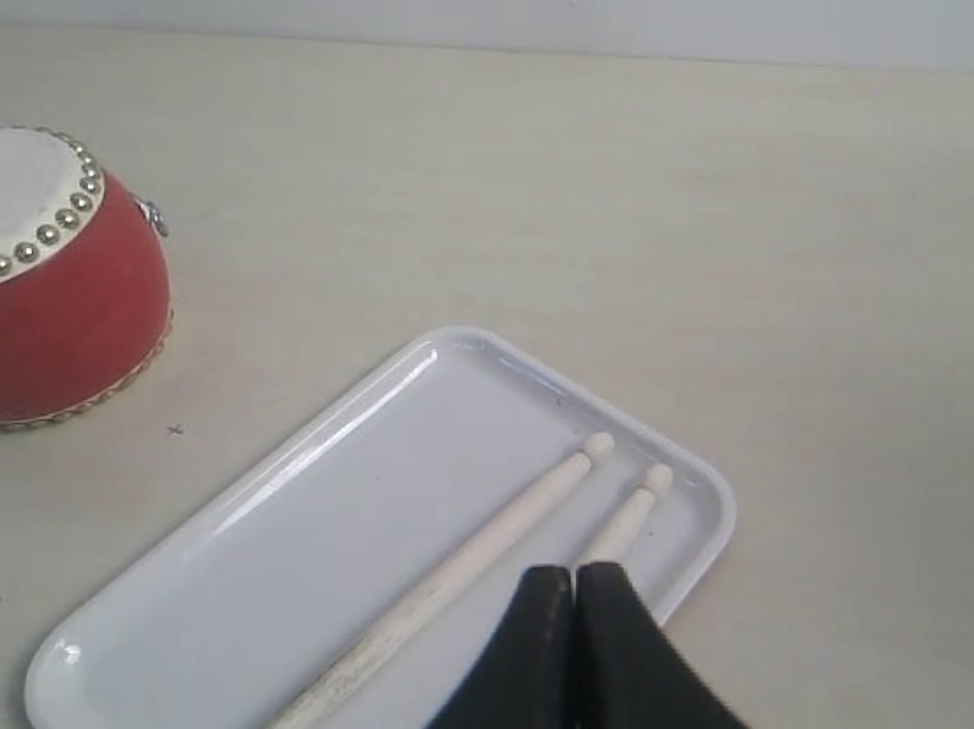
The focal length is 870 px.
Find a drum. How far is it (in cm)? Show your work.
Location: (81, 268)
Edge pixels: (84, 147), (84, 409)
Size in pixels = 409 − 147 = 262 px
Real size ≈ 12.9 cm
Distance = focal length × real size ÷ size in pixels = 870 × 12.9 ÷ 262 = 42.8 cm
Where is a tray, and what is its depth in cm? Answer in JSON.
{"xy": [215, 625], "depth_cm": 36.8}
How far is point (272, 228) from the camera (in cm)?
53.6
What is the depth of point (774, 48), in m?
0.61
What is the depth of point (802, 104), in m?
0.58
